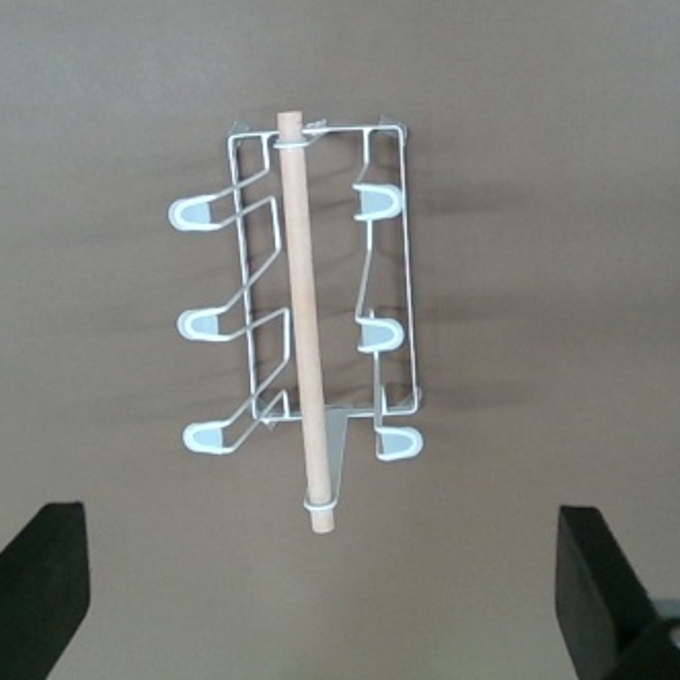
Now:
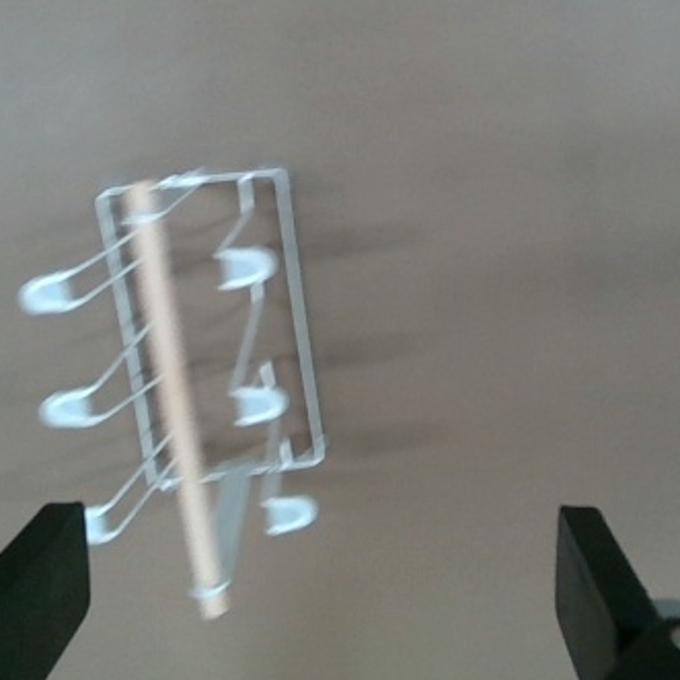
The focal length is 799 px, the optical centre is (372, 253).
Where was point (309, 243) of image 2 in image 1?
[422, 198]
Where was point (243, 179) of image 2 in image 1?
[366, 131]
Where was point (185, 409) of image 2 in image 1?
[311, 333]
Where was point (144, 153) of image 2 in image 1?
[274, 102]
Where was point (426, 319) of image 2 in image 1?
[529, 281]
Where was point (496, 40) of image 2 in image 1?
[619, 12]
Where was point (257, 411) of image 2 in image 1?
[378, 340]
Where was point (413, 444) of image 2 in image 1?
[507, 403]
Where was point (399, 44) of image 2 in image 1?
[524, 11]
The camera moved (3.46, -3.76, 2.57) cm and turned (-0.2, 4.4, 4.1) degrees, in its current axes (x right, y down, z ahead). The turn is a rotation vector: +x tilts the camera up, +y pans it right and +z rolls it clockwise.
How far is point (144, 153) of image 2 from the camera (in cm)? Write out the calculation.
Same point in image 1: (274, 102)
Lens distortion: small
Without the rotation = (274, 102) rotated by (0.2, -4.4, -4.1) degrees = (200, 107)
Parallax in x = 200 - 144 = 56 px
Pixels from centre = 200 - 372 = -172 px
Depth = (focal length * move right - pixels from centre * move ahead) / parallax = (799 * 3.46 - (-172) * 2.57) / 56 = (2764.54 - (-442.04)) / 56 = 3206.58 / 56 = 57.3 cm
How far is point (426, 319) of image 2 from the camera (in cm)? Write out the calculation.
Same point in image 1: (529, 281)
Lens distortion: small
Without the rotation = (529, 281) rotated by (0.2, -4.4, -4.1) degrees = (468, 269)
Parallax in y = 269 - 319 = -50 px
Pixels from centre = 269 - 253 = 16 px
Depth = (focal length * move down - pixels from centre * move ahead) / parallax = (799 * (-3.76) - 16 * 2.57) / (-50) = (-3004.24 - 41.12) / (-50) = -3045.36 / (-50) = 60.9 cm
